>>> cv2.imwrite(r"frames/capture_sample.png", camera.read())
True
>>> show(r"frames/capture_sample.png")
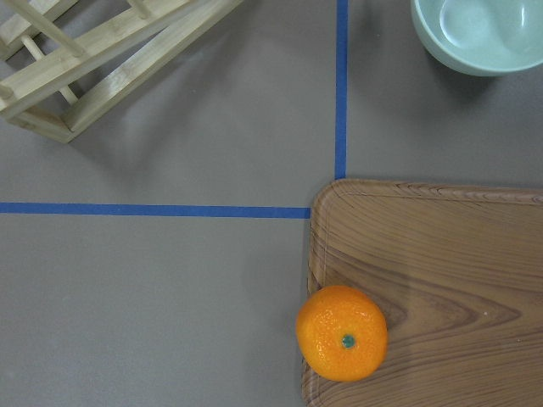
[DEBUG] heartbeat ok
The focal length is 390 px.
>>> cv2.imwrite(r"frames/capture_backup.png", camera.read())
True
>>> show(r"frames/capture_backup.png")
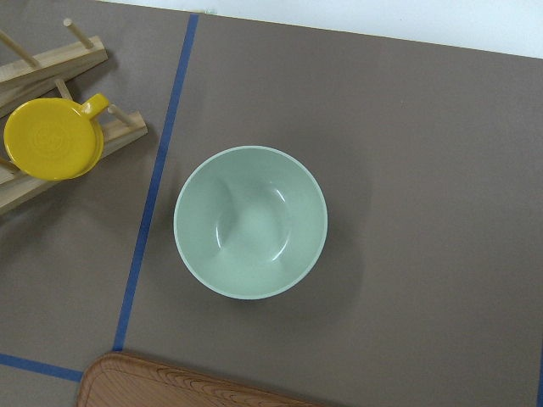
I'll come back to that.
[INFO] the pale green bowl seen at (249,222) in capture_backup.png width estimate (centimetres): 13.2
